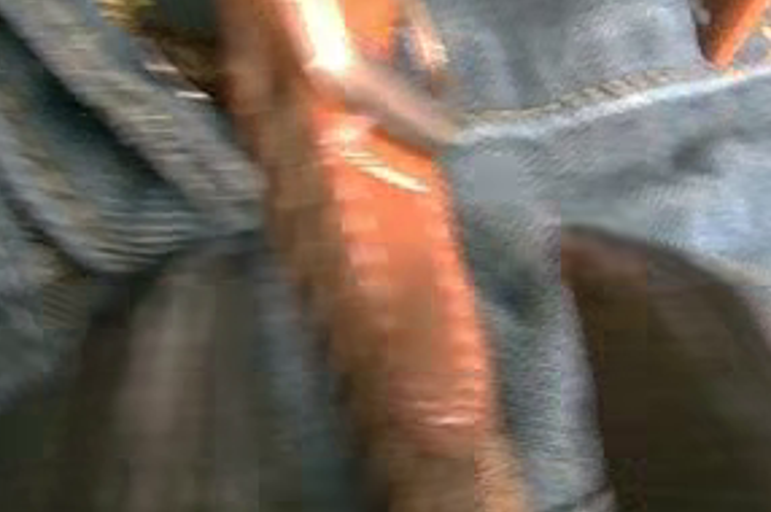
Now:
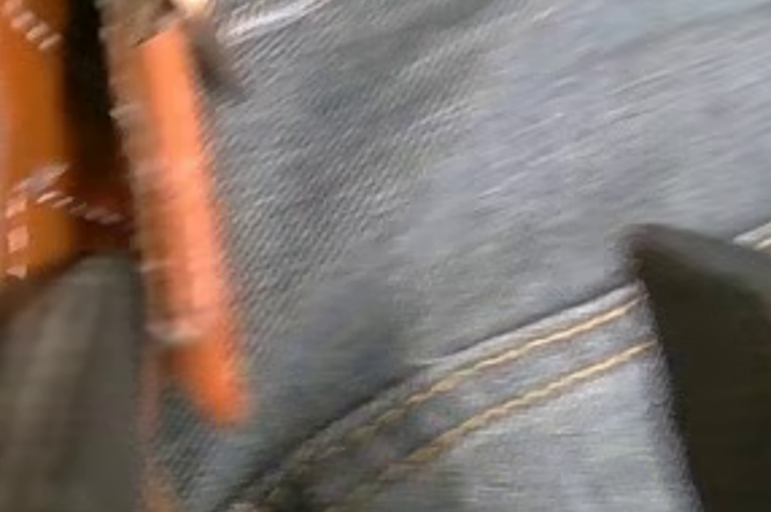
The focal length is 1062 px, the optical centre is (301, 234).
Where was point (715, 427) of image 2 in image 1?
on the gripper
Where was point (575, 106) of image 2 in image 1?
hidden
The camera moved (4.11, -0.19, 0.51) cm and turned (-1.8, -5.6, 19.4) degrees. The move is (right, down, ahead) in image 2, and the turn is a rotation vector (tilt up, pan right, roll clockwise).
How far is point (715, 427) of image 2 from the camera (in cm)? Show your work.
In image 1: it moves with the camera, so can't triangulate
Depth ≈ 8.7 cm
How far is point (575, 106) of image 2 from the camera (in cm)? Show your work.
In image 1: hidden, so can't triangulate
Depth ≈ 16.2 cm
